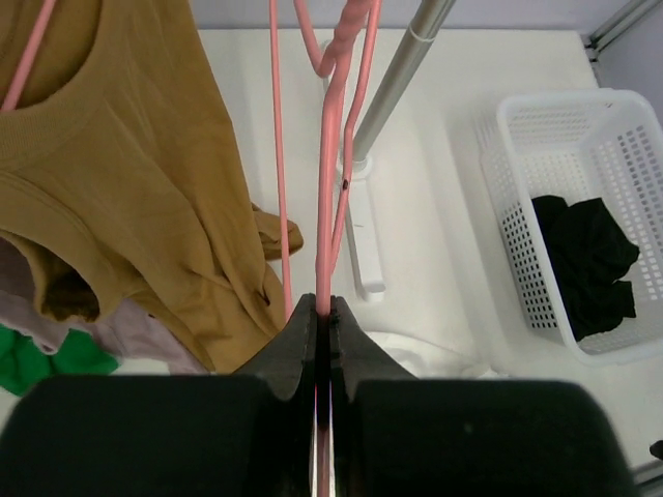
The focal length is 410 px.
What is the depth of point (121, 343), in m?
0.422
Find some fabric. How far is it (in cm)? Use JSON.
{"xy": [26, 364], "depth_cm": 39.0}
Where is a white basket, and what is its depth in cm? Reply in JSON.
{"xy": [574, 145], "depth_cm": 64.3}
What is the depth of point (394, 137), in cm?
58.3
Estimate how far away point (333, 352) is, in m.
0.093
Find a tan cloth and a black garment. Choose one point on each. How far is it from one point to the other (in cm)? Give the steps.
Tan cloth: at (125, 202), depth ≈ 27.3 cm
Black garment: at (591, 251), depth ≈ 50.6 cm
Offset in the image plane ≈ 46.9 cm
Depth offset = 50.6 - 27.3 = 23.3 cm
Distance = √(offset in the image plane² + depth offset²) = √(46.9² + 23.3²) = 52.4 cm
